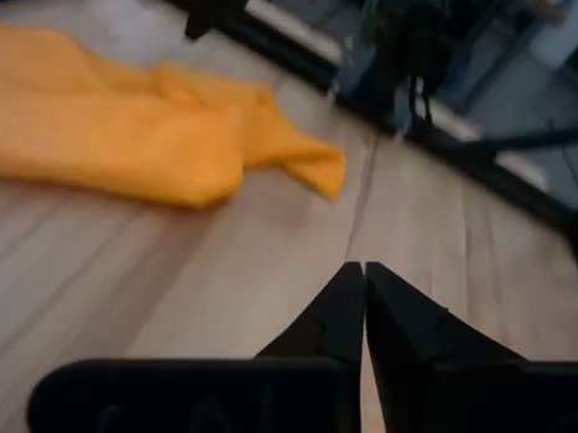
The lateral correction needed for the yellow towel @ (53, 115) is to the left.
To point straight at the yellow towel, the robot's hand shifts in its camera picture up.
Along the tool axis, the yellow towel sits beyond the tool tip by 186 mm.
